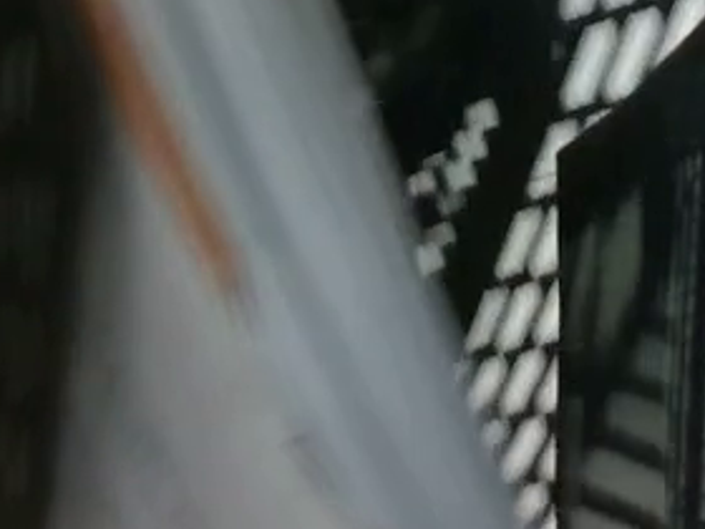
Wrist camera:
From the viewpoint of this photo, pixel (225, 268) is 10 inches away.
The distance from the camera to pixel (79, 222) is 11 inches.
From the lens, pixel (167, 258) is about 10 inches away.
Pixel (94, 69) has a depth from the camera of 10 inches.
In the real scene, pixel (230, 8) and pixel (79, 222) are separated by 2 inches, point to point.
